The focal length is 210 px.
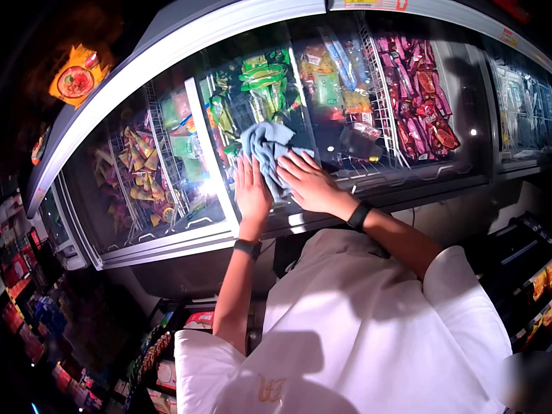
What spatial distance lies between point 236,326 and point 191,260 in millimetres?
1943

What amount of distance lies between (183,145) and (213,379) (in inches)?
28.26

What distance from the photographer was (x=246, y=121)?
0.65 m

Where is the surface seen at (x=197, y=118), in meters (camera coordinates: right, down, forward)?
(-0.206, -0.232, 0.494)

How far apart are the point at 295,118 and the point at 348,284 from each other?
0.53 m

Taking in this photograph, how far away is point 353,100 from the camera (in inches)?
26.10

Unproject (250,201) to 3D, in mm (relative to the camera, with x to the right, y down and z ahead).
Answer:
(-61, -14, 503)

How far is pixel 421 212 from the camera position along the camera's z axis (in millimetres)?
1248

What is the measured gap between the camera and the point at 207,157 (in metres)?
0.53

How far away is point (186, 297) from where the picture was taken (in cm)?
194.8

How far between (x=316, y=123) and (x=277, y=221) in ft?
1.25

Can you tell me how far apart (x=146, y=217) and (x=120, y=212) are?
0.762ft

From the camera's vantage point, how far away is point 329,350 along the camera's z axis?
0.21m

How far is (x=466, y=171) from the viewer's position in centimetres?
49.0

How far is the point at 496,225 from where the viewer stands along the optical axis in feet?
3.99

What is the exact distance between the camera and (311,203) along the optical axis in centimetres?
47.2

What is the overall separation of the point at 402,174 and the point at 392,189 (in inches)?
2.21

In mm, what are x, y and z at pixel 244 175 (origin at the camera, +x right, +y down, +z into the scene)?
(-79, -77, 517)

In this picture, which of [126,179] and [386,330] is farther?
[126,179]
